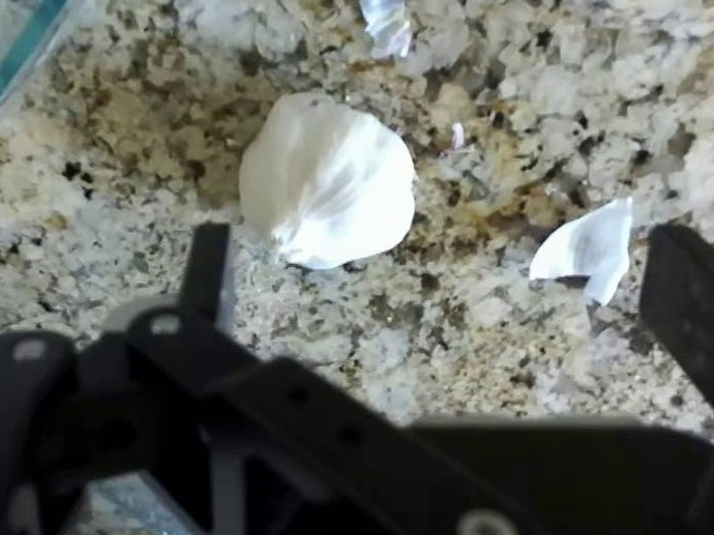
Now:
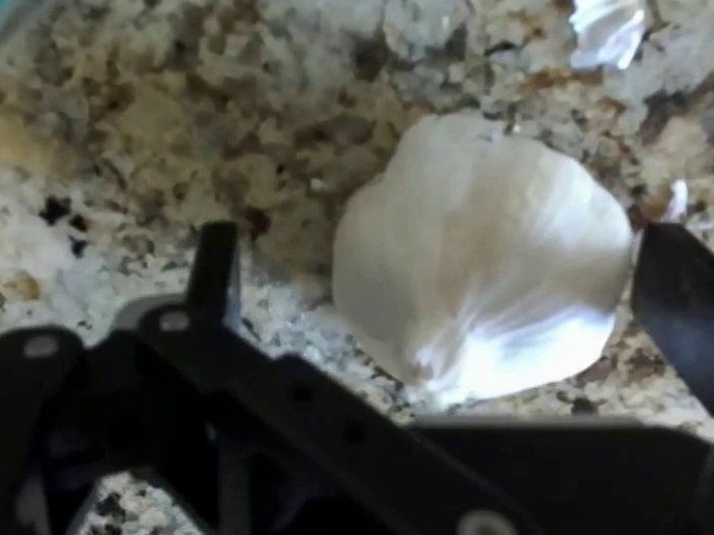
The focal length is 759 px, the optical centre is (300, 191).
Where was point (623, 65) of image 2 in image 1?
[404, 54]
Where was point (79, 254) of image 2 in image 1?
[89, 197]
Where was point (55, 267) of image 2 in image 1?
[75, 207]
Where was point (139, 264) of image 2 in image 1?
[127, 201]
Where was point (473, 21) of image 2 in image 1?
[309, 35]
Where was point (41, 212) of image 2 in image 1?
[63, 172]
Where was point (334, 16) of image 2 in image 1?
[225, 38]
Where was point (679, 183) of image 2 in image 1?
[456, 125]
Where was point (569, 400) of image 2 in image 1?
[417, 275]
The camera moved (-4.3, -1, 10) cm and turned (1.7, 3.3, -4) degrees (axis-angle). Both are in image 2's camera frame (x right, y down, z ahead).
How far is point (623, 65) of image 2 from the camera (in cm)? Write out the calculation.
In image 1: (404, 54)
Lens distortion: small
Without the rotation = (404, 54) rotated by (-1.7, -3.3, 4) degrees = (368, 84)
Parallax in x = 368 - 623 = -255 px
Pixels from centre = 368 - 300 = 68 px
Depth = (focal length * move right - pixels from centre * move ahead) / parallax = (759 * (-4.3) - 68 * 10) / (-255) = (-3263.7 - 680) / (-255) = -3943.7 / (-255) = 15.5 cm
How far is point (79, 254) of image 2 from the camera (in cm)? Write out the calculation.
In image 1: (89, 197)
Lens distortion: small
Without the rotation = (89, 197) rotated by (-1.7, -3.3, 4) degrees = (40, 203)
Parallax in y = 203 - 254 = -51 px
Pixels from centre = 203 - 191 = 12 px
Depth = (focal length * move down - pixels from centre * move ahead) / parallax = (759 * (-1) - 12 * 10) / (-51) = (-759 - 120) / (-51) = -879 / (-51) = 17.2 cm
